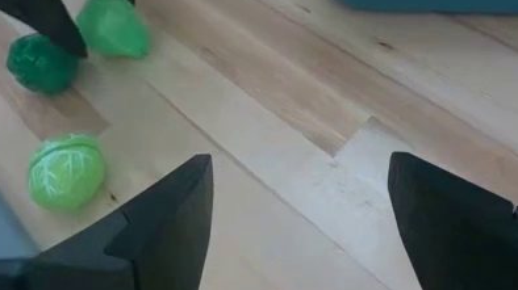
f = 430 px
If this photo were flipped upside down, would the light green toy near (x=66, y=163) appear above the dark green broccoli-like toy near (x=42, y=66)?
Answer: yes
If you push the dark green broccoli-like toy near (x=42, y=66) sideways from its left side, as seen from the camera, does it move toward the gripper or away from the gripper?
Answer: toward the gripper
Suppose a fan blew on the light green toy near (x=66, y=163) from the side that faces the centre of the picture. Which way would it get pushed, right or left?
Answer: left
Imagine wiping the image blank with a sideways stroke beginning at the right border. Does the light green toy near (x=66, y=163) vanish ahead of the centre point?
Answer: no
